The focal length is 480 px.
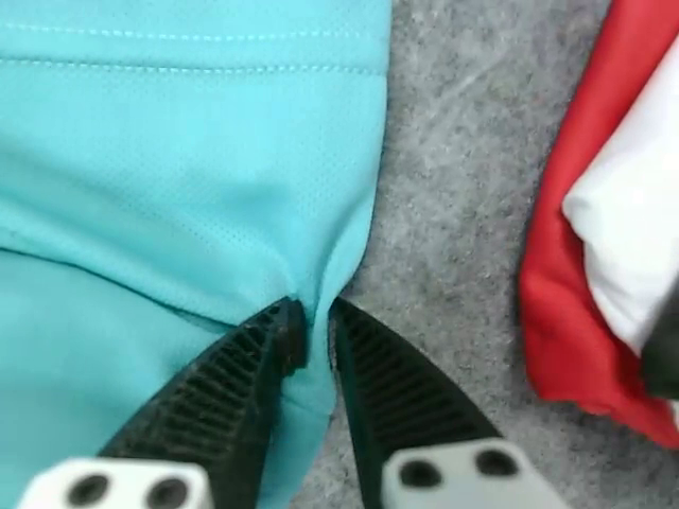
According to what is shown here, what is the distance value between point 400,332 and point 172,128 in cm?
7.9

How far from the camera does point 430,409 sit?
0.298ft

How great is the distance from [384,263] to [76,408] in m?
0.09

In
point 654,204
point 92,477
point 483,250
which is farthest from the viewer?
point 483,250

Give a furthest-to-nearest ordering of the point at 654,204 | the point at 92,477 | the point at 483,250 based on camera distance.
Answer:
the point at 483,250
the point at 654,204
the point at 92,477

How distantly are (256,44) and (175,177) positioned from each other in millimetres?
35

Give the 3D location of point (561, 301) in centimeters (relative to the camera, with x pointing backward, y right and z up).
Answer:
(-11.7, 5.5, -1.3)

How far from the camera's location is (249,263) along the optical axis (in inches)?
4.63

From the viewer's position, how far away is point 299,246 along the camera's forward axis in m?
0.12

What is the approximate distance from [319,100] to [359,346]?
0.06m

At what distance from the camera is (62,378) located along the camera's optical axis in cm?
11.7

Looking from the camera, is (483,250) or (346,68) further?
(483,250)

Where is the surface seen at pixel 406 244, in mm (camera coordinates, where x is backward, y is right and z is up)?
(-129, 20, 1)

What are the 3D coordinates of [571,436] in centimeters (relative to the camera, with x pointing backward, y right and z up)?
(-15.0, 7.4, -5.9)

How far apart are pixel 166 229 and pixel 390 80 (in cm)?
6.6

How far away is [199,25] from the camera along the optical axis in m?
0.11

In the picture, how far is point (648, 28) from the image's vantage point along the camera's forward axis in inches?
4.49

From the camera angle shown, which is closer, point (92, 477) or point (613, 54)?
point (92, 477)

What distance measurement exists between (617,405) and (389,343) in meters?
0.05

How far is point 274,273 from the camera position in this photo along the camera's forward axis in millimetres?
119

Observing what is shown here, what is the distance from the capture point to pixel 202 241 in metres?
0.12

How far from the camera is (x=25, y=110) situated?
10.5 cm
